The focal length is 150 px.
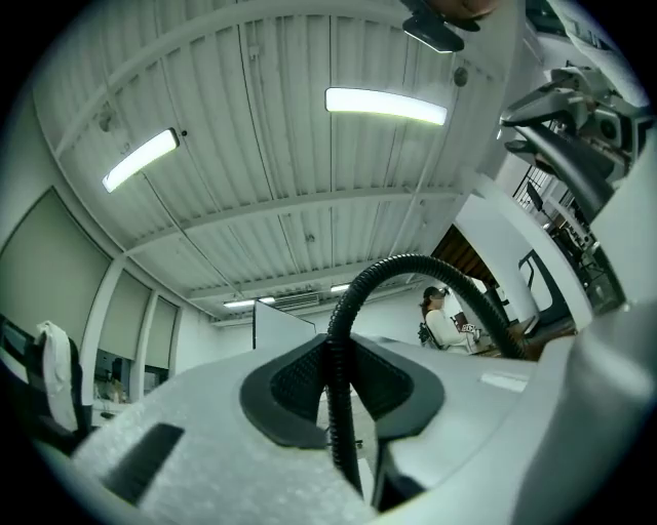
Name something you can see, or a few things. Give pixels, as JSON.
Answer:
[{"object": "person", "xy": [441, 324]}, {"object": "hose", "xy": [411, 268]}]

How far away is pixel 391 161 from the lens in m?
1.680

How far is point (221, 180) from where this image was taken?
4.557 feet

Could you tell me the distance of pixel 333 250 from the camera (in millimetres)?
2819

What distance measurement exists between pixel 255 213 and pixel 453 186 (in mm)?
3052

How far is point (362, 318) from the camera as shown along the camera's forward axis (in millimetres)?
4121

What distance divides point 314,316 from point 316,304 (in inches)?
20.46

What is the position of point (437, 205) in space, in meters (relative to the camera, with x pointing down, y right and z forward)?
(-0.994, 1.885, 2.403)

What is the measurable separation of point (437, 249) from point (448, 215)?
1.283 meters

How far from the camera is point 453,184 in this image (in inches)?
81.58

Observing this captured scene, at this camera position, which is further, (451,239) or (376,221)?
(451,239)

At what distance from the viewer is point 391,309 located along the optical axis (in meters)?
4.253

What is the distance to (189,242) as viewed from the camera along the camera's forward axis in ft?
5.337

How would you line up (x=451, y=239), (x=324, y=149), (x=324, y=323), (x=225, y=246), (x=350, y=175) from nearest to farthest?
1. (x=324, y=149)
2. (x=350, y=175)
3. (x=225, y=246)
4. (x=451, y=239)
5. (x=324, y=323)

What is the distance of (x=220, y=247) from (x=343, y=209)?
6.503 ft

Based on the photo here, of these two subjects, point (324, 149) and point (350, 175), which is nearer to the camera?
point (324, 149)

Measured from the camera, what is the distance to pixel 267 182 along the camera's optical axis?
1.571m

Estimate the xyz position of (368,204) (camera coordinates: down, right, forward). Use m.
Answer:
(-0.819, 0.506, 2.160)
